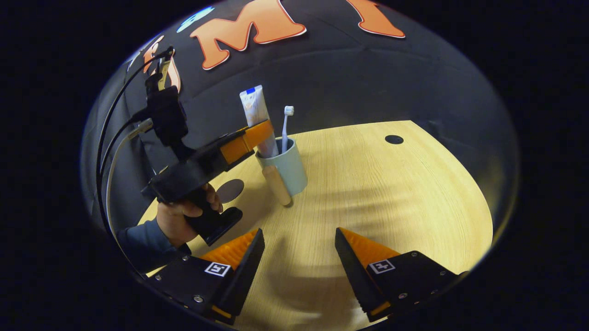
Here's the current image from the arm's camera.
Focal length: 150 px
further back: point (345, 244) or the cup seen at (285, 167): The cup seen at (285, 167)
